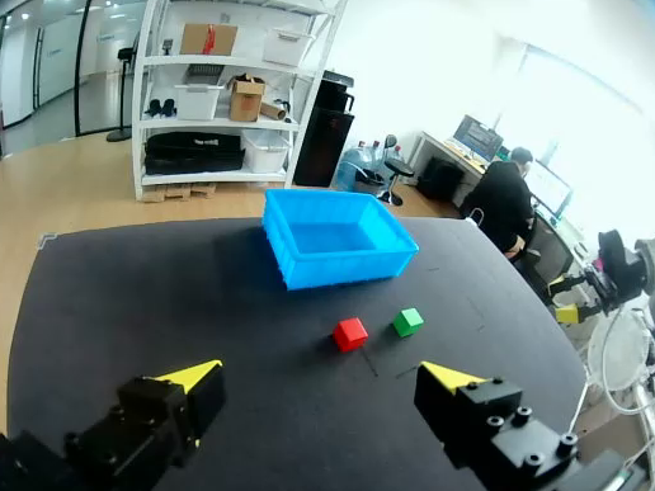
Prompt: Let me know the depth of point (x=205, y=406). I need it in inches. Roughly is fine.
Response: 3

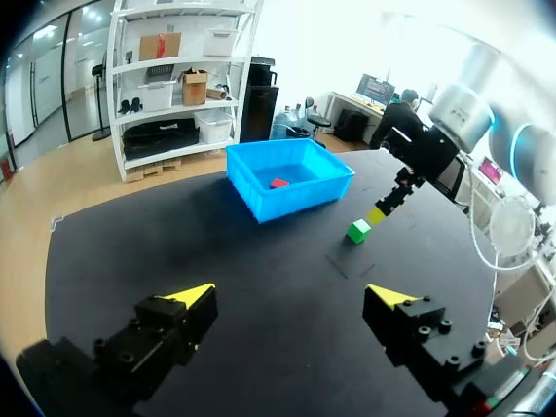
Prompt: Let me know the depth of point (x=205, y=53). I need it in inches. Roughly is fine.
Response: 44

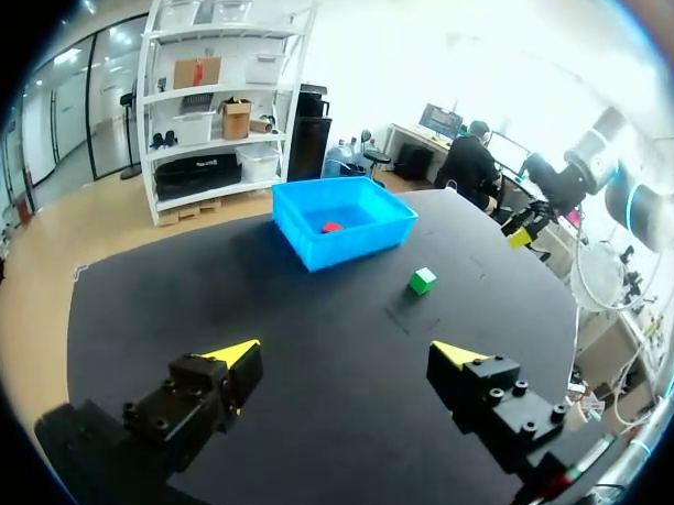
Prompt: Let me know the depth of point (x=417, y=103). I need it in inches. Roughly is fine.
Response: 94

